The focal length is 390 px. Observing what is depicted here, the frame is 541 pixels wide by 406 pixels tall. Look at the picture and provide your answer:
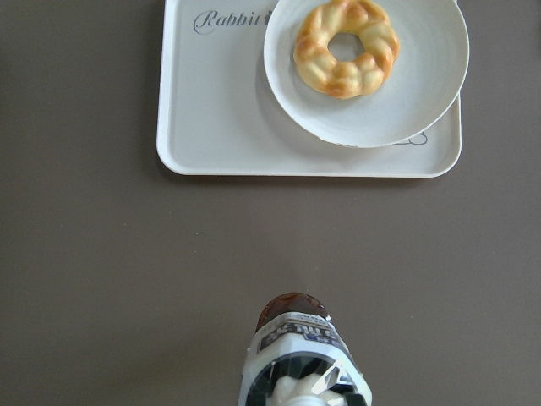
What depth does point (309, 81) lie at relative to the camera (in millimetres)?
391

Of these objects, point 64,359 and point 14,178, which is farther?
point 14,178

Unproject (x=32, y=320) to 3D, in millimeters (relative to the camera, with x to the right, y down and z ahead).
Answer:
(-249, 124, 405)

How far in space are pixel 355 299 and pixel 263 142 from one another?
18.5cm

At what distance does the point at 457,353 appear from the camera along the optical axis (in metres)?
0.37

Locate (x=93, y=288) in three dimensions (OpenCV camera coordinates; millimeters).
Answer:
(-185, 89, 406)

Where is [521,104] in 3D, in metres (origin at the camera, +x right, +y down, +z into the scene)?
(0.255, -0.100, 0.398)

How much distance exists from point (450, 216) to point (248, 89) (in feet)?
0.81

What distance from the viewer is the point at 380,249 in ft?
1.28

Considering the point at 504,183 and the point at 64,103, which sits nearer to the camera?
the point at 504,183

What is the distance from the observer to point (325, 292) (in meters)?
0.39

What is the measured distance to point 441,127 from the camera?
399mm

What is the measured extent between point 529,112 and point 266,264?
1.015 feet

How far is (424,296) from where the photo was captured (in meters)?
0.38

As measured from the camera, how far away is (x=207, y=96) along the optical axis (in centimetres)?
42.2

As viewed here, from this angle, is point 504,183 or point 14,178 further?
point 14,178

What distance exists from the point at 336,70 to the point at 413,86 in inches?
3.36

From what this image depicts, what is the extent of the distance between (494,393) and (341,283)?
0.17 m

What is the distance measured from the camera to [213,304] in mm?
395

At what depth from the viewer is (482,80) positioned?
1.326ft

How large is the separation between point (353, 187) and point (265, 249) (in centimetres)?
11.1
